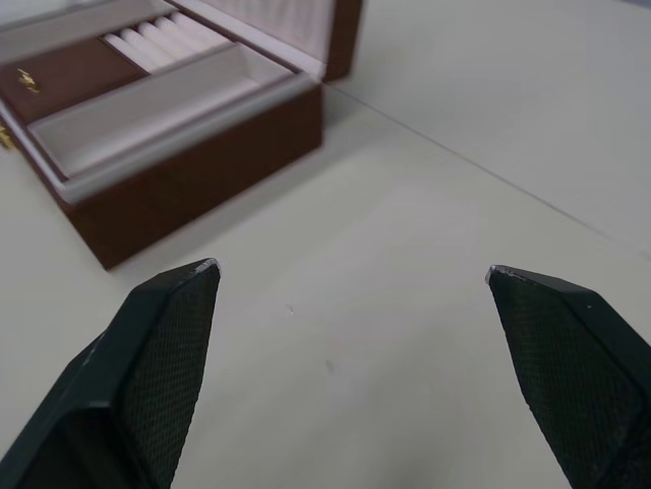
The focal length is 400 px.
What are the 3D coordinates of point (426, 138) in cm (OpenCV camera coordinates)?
(7.7, -8.0, 30.1)

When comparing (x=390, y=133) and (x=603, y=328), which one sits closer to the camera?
(x=603, y=328)

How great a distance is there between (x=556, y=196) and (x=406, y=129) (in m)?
0.117

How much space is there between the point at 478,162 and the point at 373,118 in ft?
0.294

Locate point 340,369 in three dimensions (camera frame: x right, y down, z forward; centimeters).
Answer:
(0.6, 5.5, 17.4)

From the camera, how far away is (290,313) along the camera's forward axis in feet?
0.662

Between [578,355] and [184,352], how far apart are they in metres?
0.071

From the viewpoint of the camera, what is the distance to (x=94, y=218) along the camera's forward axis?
0.202 metres

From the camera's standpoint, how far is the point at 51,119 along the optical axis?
0.711 feet

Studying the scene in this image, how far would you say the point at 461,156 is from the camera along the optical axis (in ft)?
0.938

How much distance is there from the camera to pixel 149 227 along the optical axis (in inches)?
9.04

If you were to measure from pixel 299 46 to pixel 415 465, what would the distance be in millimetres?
269

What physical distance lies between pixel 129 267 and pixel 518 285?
20.6cm

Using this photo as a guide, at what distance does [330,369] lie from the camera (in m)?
0.175

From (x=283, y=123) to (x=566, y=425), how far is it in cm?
23.1

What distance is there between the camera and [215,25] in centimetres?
30.4

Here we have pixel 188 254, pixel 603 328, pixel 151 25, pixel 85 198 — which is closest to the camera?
pixel 603 328

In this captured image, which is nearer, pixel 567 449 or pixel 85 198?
pixel 567 449

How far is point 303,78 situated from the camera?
9.97 inches

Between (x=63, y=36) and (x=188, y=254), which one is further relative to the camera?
(x=63, y=36)

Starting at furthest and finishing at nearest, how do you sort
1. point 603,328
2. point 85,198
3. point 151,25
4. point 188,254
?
point 151,25 → point 188,254 → point 85,198 → point 603,328

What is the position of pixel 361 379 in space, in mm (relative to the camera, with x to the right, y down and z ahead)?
(15, 57, 168)

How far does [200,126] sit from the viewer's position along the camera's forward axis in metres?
0.221
